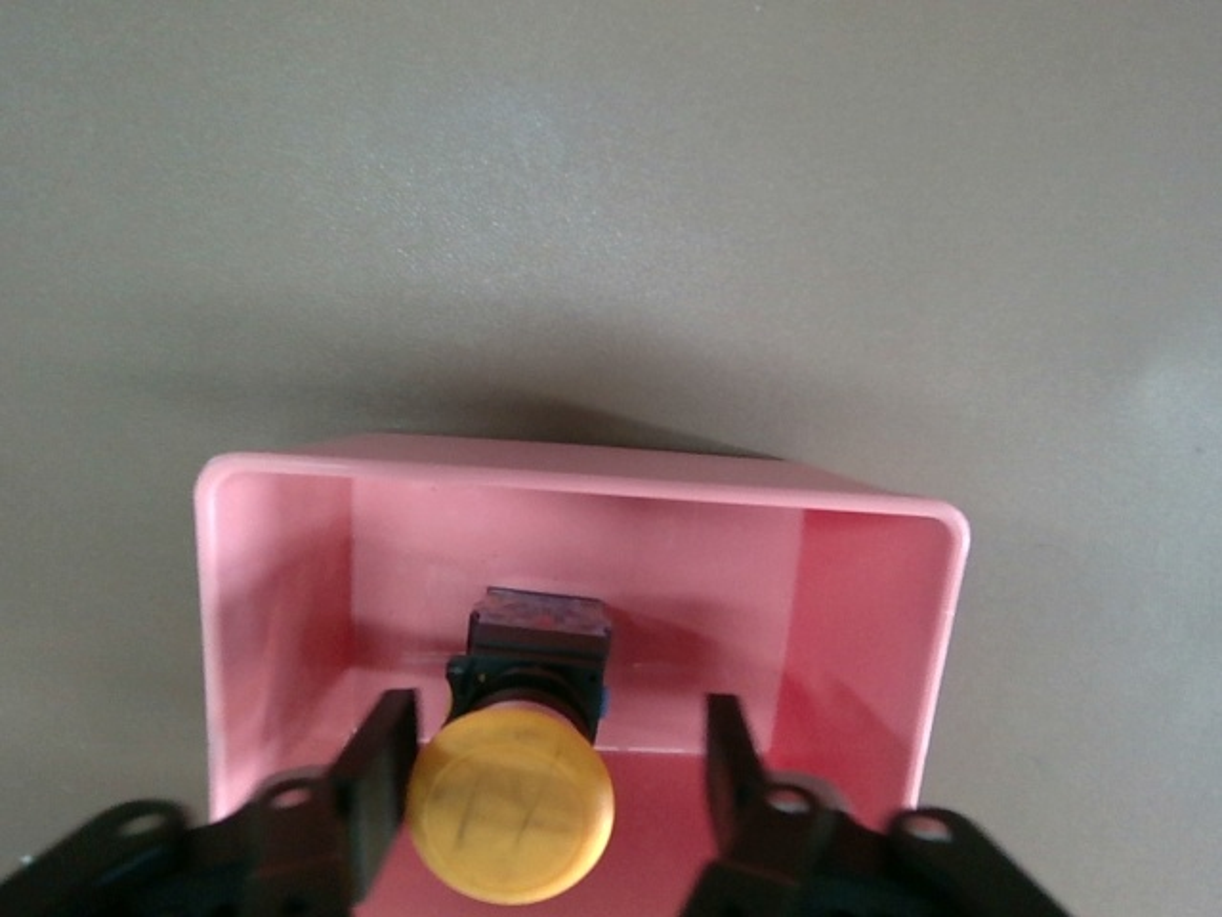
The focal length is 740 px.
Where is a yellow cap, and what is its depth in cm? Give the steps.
Pixel: (510, 801)
Edges: (407, 805), (613, 805)
Size in the image = 613 − 407 = 206 px
Real size ≈ 3.8 cm
Distance from the camera = focal length × real size ÷ size in the image = 740 × 3.8 ÷ 206 = 13.7 cm
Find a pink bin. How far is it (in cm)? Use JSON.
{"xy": [787, 587], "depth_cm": 21.7}
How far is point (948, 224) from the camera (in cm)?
20.1
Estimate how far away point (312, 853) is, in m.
0.10
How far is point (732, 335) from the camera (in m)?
0.20
